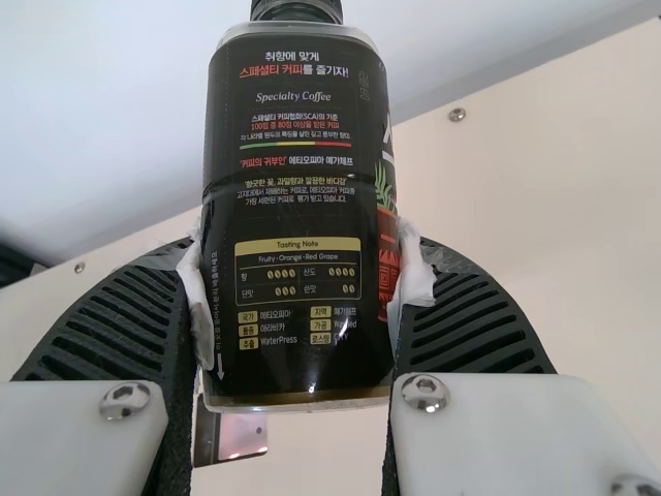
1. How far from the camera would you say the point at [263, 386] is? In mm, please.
93
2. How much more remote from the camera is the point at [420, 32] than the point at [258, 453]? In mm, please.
82
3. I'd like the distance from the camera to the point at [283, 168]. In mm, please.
102
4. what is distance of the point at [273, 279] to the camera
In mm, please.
96
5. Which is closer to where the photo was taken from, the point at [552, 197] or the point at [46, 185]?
point at [552, 197]
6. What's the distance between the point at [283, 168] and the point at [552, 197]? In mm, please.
230
